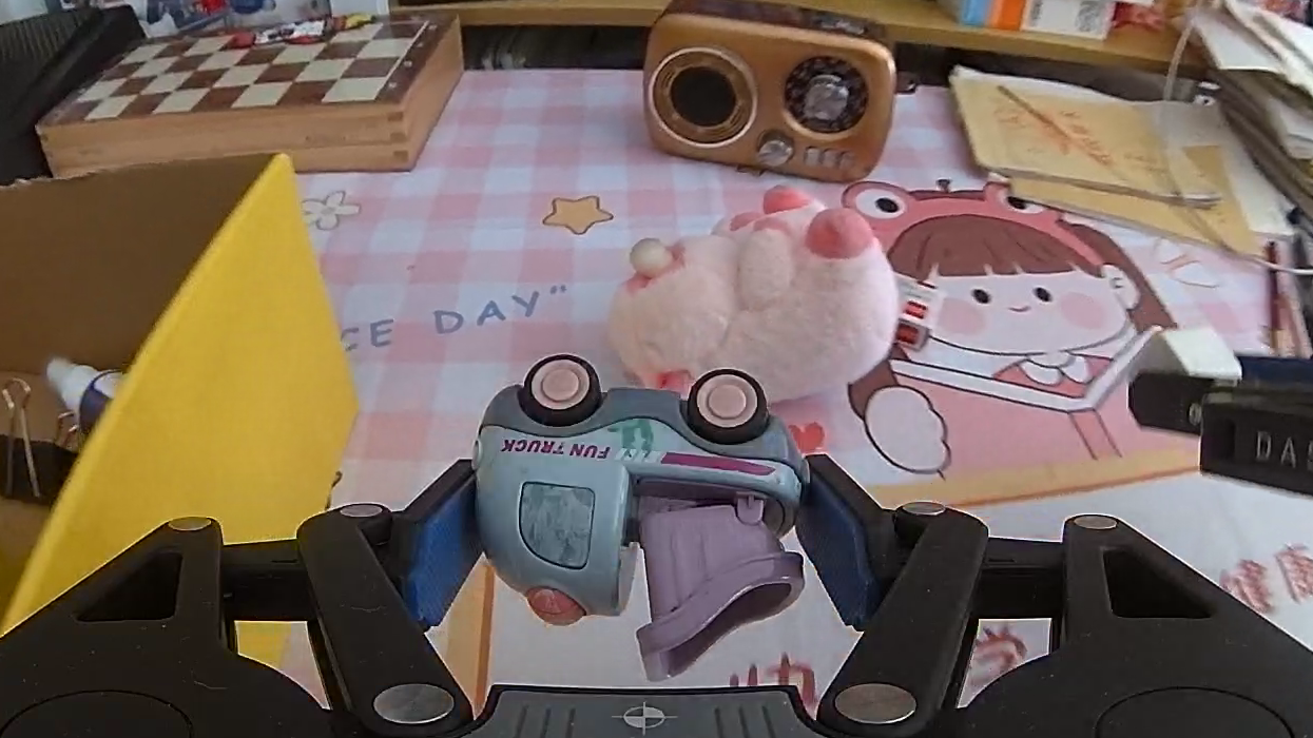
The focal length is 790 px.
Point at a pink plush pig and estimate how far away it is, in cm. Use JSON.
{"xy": [789, 294], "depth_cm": 26.9}
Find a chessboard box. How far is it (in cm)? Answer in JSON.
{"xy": [361, 99], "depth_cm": 41.7}
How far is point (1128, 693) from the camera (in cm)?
5.4
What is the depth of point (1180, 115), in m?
0.519
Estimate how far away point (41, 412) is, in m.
0.283
